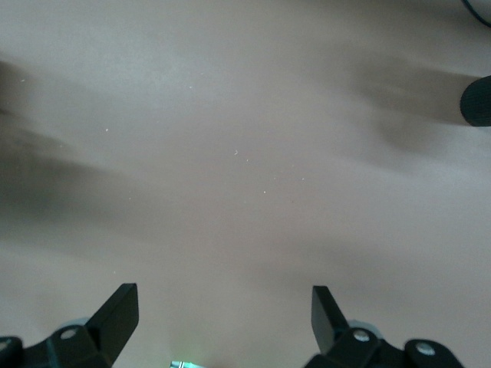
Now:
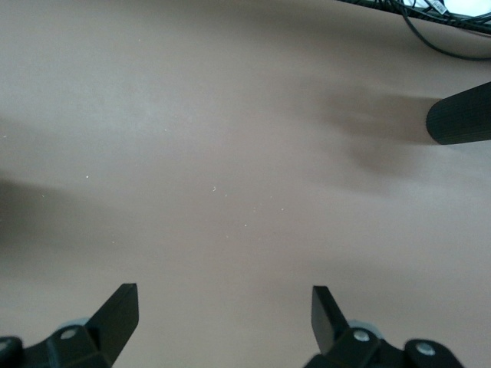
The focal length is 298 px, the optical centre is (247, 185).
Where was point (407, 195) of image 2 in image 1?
[430, 175]
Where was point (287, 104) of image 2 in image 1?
[319, 70]
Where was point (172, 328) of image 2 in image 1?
[183, 286]
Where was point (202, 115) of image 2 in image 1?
[230, 74]
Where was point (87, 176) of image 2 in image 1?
[106, 129]
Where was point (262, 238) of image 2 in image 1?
[280, 205]
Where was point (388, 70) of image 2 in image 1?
[429, 42]
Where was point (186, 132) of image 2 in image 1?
[212, 91]
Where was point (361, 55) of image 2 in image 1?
[403, 23]
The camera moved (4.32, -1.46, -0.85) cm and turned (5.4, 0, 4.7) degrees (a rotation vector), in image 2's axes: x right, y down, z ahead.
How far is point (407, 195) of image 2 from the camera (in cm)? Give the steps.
Same point in image 1: (430, 175)
Lens distortion: small
Corrected for the turn = (430, 175) rotated by (-5.4, 0, -4.7) degrees = (430, 188)
Disparity in x = 430 − 407 = 23 px
Pixels from centre = 430 − 247 = 183 px
Depth = (focal length × move right − pixels from centre × move ahead) / disparity = (298 × 4.32 − 183 × (-0.85)) / 23 = (1287.36 − (-155.55)) / 23 = 1442.91 / 23 = 62.7 cm
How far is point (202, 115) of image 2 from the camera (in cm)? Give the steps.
Same point in image 1: (230, 74)
Lens distortion: small
Corrected for the turn = (230, 74) rotated by (-5.4, 0, -4.7) degrees = (223, 107)
Disparity in x = 223 − 202 = 21 px
Pixels from centre = 223 − 247 = -24 px
Depth = (focal length × move right − pixels from centre × move ahead) / disparity = (298 × 4.32 − (-24) × (-0.85)) / 21 = (1287.36 − 20.4) / 21 = 1266.96 / 21 = 60.3 cm
